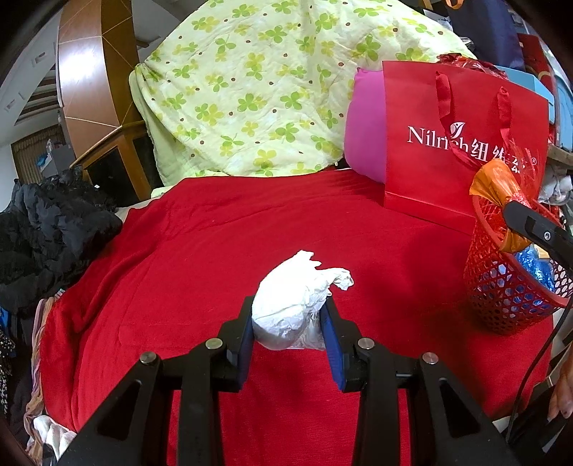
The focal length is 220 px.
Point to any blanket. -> (201, 250)
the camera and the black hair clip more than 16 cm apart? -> not in this picture
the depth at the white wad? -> 9.8 cm
